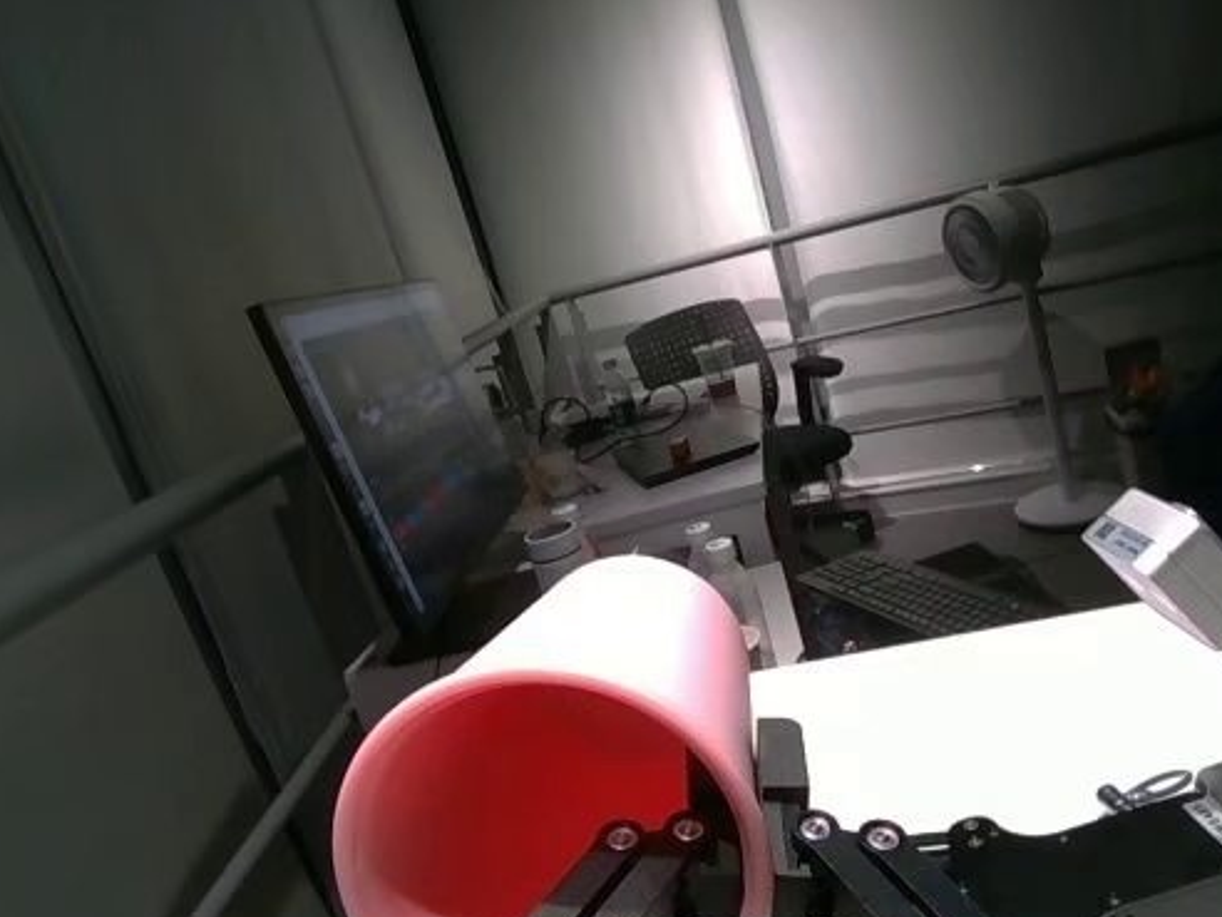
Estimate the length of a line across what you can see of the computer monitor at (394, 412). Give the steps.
Actual span ~ 35.8 cm
Endpoints: (339, 294), (469, 571)
Apparent span = sqrt((469 - 339)**2 + (571 - 294)**2) = 306 px
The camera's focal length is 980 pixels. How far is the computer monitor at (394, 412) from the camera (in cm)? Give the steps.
Depth = focal length * actual span / apparent span = 980 * 35.8 / 306 = 114.7 cm
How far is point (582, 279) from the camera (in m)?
3.265
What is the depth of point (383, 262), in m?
2.358
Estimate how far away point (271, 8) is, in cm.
205.2
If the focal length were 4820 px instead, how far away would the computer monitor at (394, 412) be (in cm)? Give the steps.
Depth = focal length * actual span / apparent span = 4820 * 35.8 / 306 = 563.9 cm
